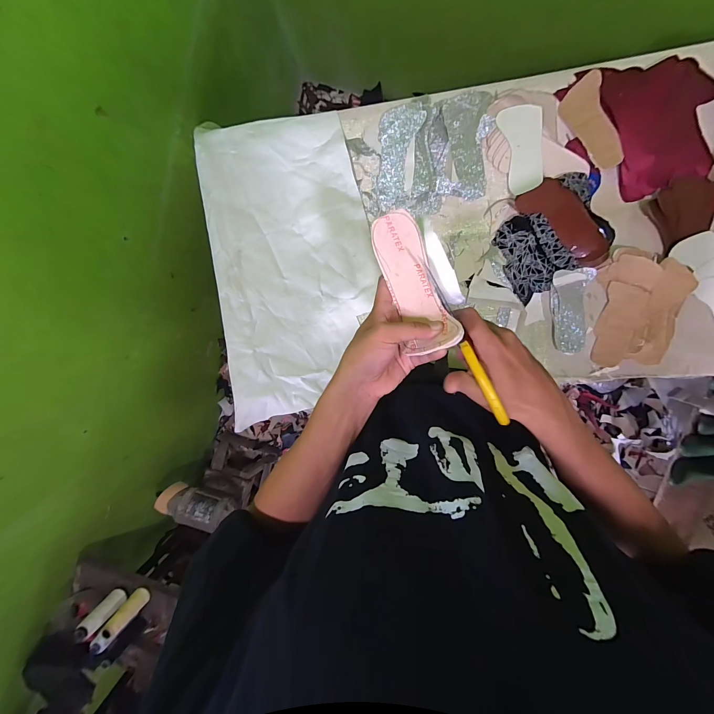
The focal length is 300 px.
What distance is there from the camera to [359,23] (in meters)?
1.011

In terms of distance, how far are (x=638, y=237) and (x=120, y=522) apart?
1.614 meters

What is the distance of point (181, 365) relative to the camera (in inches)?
44.75

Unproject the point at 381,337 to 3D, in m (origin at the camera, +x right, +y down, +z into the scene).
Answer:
(0.023, -0.019, 0.291)

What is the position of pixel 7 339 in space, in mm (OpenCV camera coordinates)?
(-644, -31, 561)

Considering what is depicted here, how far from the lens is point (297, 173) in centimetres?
65.3

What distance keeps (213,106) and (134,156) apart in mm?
345

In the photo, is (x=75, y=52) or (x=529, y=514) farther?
(x=75, y=52)

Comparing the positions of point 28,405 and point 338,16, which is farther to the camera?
point 338,16

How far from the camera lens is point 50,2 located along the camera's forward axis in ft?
1.590

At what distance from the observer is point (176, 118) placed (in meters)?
0.782

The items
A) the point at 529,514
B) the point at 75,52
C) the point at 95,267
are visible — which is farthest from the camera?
the point at 95,267

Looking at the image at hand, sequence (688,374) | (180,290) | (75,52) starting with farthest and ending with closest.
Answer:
(180,290), (688,374), (75,52)

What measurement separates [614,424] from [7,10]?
6.711ft

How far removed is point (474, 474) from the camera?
0.277 m

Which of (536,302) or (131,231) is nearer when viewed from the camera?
(536,302)

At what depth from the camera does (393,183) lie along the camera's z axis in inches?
24.67

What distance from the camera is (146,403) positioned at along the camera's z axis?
100.2cm

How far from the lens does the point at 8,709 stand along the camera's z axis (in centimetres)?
80.0

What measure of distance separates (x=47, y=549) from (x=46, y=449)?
10.83 inches

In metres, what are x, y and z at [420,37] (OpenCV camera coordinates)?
(0.206, -1.035, 0.986)

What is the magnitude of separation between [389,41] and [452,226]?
35.64 inches

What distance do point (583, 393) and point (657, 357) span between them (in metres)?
0.892
